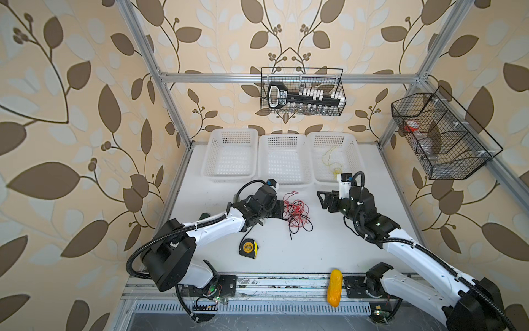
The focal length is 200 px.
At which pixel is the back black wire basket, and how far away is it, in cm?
(300, 91), 83.1 cm
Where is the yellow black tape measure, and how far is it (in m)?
(248, 248), 0.816 m
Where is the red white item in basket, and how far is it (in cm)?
(412, 126), 81.9 cm
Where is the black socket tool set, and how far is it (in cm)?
(312, 100), 83.7 cm
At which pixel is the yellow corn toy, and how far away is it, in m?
(334, 291), 0.707 m
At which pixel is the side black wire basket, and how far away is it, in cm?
(449, 144), 73.7 cm
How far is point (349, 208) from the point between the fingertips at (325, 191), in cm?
17.6
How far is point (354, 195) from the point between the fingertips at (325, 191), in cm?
20.6
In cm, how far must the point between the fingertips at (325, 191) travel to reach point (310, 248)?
24.9
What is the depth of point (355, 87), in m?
0.984
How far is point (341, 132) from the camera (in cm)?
117.8
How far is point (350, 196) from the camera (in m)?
0.609
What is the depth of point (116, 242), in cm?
71.1
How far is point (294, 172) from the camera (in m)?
1.090
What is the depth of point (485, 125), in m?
0.651
